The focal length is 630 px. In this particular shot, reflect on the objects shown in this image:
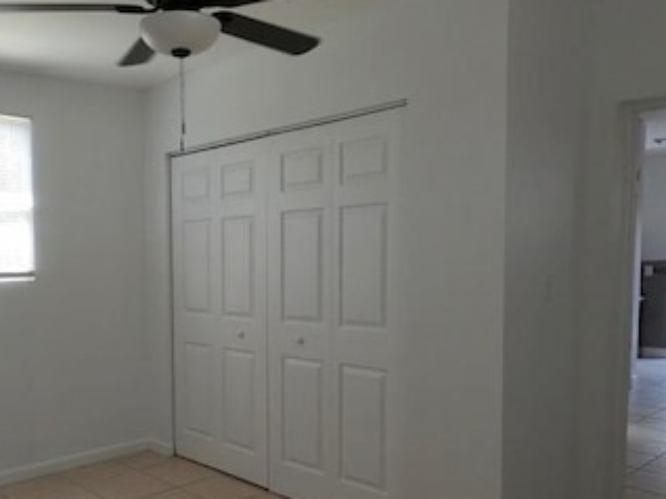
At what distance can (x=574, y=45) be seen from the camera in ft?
10.6

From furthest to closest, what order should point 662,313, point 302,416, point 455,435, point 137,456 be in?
point 662,313 → point 137,456 → point 302,416 → point 455,435

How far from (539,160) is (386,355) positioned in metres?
1.11

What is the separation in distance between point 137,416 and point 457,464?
8.03 feet

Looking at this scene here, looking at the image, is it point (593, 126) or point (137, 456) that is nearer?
point (593, 126)

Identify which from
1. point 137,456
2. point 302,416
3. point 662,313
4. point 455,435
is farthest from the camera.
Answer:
point 662,313

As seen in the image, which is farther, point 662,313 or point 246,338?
point 662,313

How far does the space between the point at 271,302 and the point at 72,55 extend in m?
1.80

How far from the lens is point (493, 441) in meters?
2.79

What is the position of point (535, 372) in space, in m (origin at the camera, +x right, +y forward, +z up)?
(0.87, 3.00, -0.56)

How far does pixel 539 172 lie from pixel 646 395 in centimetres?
471

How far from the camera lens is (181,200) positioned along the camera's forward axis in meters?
4.24

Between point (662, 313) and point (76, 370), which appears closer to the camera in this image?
point (76, 370)

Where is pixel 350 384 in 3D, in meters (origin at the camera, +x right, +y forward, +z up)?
(0.08, 3.34, -0.72)

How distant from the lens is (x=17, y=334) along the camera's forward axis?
3687 millimetres

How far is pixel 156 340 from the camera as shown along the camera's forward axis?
437 centimetres

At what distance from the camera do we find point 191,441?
418 cm

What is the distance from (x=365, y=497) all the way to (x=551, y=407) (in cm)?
100

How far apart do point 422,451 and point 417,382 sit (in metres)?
0.32

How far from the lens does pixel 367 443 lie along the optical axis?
3267mm

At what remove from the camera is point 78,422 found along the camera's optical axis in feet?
13.0

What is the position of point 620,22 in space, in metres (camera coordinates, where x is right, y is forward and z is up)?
(1.27, 3.29, 1.01)

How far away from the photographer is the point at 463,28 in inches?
115
